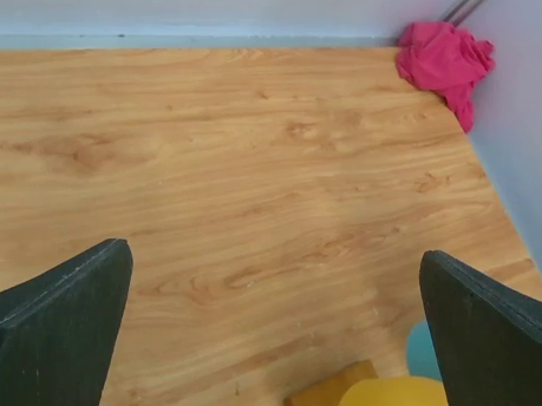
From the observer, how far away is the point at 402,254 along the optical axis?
737 mm

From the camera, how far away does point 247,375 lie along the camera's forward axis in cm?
56.4

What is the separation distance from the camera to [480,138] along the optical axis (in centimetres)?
98.3

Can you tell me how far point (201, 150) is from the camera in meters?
0.662

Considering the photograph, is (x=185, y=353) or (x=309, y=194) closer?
(x=185, y=353)

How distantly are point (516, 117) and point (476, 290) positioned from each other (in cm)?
91.4

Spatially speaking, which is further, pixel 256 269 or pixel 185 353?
pixel 256 269

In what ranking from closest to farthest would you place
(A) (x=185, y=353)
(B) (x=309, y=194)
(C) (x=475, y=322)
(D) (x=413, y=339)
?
1. (C) (x=475, y=322)
2. (D) (x=413, y=339)
3. (A) (x=185, y=353)
4. (B) (x=309, y=194)

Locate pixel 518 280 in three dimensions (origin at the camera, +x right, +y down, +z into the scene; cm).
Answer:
(40.2, 12.5, 82.4)

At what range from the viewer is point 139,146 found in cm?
62.4

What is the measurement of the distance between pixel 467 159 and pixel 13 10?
2.411ft

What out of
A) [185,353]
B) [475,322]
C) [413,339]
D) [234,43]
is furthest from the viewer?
[234,43]

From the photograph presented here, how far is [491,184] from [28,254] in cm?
74.8

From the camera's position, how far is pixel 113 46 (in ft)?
2.227

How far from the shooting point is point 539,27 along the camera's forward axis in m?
0.849

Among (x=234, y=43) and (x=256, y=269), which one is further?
(x=234, y=43)

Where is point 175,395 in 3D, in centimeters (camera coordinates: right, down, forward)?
(-9.7, 19.6, 52.3)

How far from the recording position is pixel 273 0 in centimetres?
75.6

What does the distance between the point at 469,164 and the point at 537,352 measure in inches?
34.43

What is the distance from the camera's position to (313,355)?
609mm

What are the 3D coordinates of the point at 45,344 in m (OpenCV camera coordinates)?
(-0.043, 0.027, 0.098)

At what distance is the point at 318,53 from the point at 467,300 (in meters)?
0.779

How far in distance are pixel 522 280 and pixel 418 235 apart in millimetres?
212
